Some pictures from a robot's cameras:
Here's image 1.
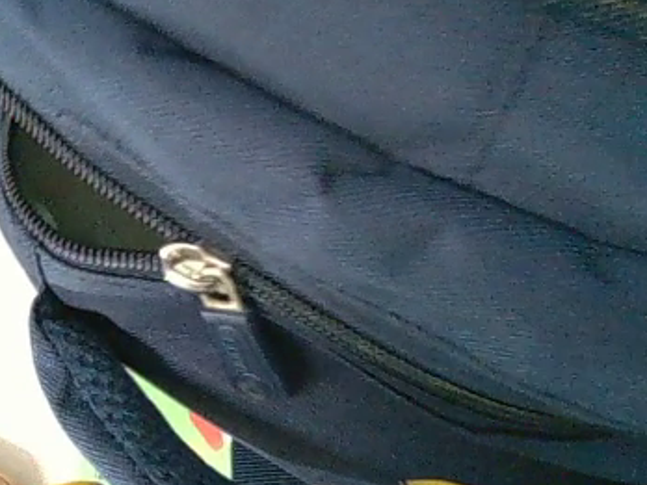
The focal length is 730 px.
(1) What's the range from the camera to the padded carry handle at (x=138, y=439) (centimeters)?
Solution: Somewhere near 13.6 cm.
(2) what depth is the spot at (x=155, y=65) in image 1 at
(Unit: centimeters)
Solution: It's about 11.0 cm away.
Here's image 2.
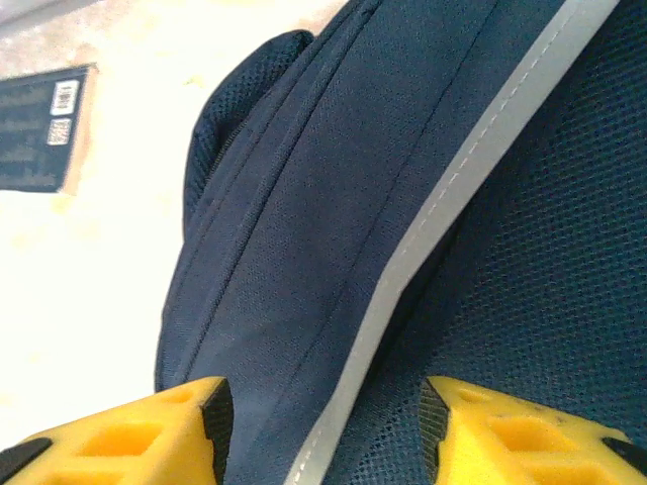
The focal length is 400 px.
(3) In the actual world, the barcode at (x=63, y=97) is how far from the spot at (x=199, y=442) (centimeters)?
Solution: Approximately 42.6 cm.
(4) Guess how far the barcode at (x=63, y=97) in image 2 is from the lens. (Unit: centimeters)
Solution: Depth: 38.2 cm.
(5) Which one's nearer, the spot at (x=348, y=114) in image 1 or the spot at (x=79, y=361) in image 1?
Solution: Looks like the spot at (x=348, y=114) in image 1.
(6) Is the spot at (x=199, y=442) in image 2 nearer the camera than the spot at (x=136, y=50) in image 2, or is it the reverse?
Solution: I'd say the spot at (x=199, y=442) in image 2.
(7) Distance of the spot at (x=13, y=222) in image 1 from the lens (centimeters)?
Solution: 14.6 cm or so.
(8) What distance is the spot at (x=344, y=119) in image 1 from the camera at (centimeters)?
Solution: 10.8 cm, roughly.
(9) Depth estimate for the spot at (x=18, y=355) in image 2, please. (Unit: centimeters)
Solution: It's 37.8 cm away.
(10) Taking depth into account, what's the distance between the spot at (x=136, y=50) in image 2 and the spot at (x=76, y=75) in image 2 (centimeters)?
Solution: They're about 7.1 cm apart.
